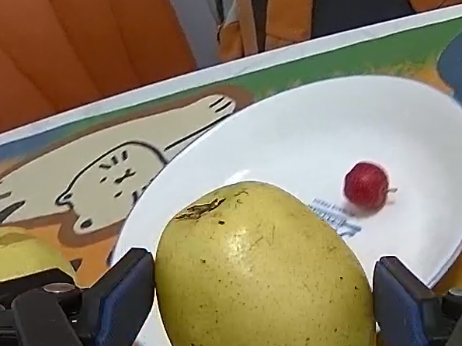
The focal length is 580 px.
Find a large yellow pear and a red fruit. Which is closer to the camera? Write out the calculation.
Large yellow pear: pixel (264, 295), depth: about 11.9 cm
Red fruit: pixel (367, 180), depth: about 29.5 cm
Depths: 11.9 < 29.5
Closer: large yellow pear
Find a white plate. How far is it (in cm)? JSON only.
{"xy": [298, 141], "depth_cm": 36.1}
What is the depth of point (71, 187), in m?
0.49
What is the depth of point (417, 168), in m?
0.30
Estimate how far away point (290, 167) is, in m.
0.35
